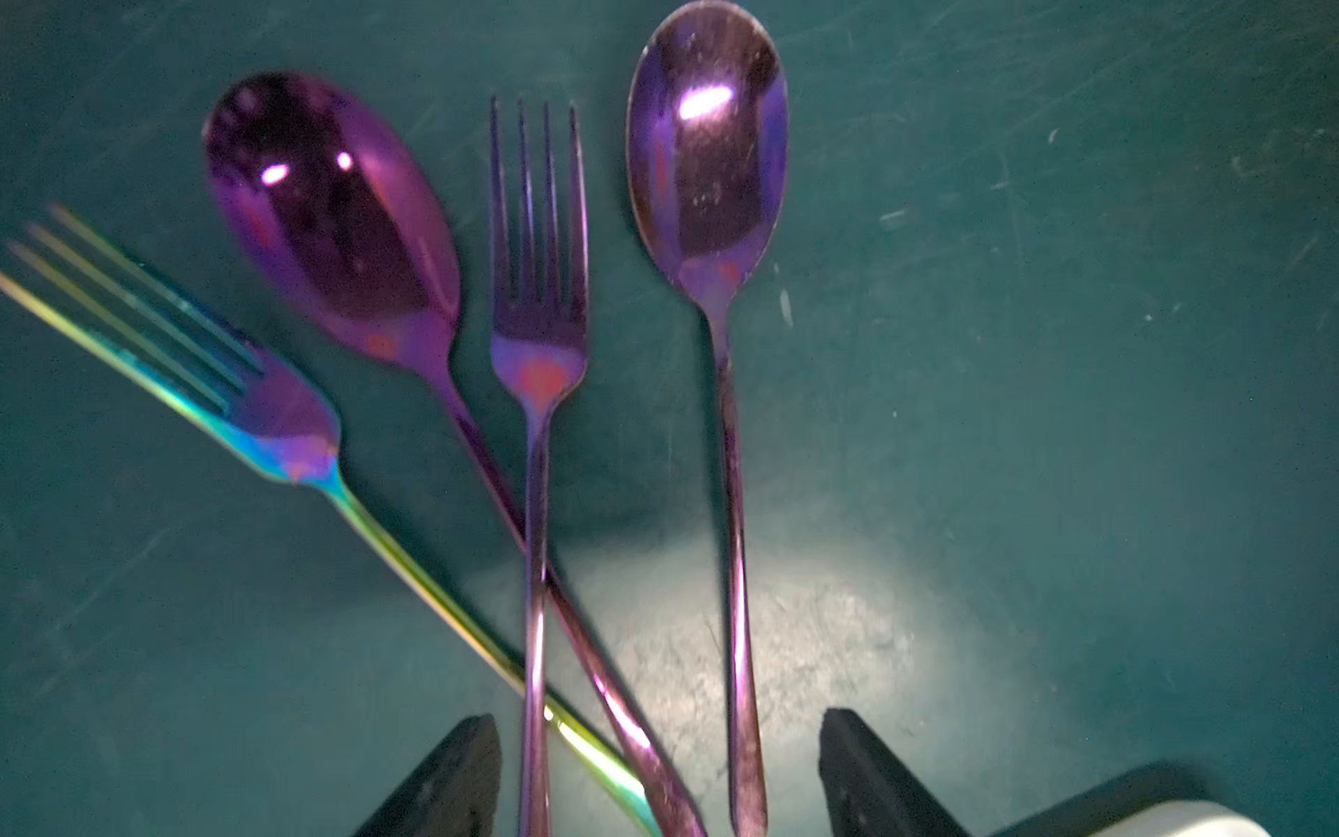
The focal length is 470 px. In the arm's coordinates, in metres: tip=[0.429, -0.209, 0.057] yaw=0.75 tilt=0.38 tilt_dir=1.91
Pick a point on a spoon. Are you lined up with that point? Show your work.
Spoon: at (708, 82)
Spot straight below the gripper: (642, 597)
Error right in the image: about 0.015 m
Error up in the image: about 0.124 m
Image right, in the arm's axes = (cos(yaw), sin(yaw)) = (cos(0.75), sin(0.75)) = (0.732, 0.682)
Image up, in the arm's axes = (-sin(yaw), cos(yaw)) = (-0.682, 0.732)
Move = error right * image right + error up * image up = 0.015 * (0.732, 0.682) + 0.124 * (-0.682, 0.732) = (-0.074, 0.101) m
New position = tip + move = (0.429, -0.209) + (-0.074, 0.101) = (0.355, -0.108) m
Distance to move = sqrt((-0.074)^2 + 0.101^2) = 0.125 m
Lined up (within 0.02 m)? 0.125 >= 0.02, so no
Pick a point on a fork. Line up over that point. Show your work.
Fork: at (202, 367)
Spot straight below the gripper: (642, 597)
Error right in the image: about -0.103 m
Error up in the image: about 0.062 m
Image right, in the arm's axes = (cos(yaw), sin(yaw)) = (cos(0.75), sin(0.75)) = (0.732, 0.682)
Image up, in the arm's axes = (-sin(yaw), cos(yaw)) = (-0.682, 0.732)
Move = error right * image right + error up * image up = -0.103 * (0.732, 0.682) + 0.062 * (-0.682, 0.732) = (-0.118, -0.025) m
New position = tip + move = (0.429, -0.209) + (-0.118, -0.025) = (0.311, -0.234) m
Distance to move = sqrt((-0.118)^2 + (-0.025)^2) = 0.121 m
Lined up before the move (within 0.02 m)? 0.121 >= 0.02, so no
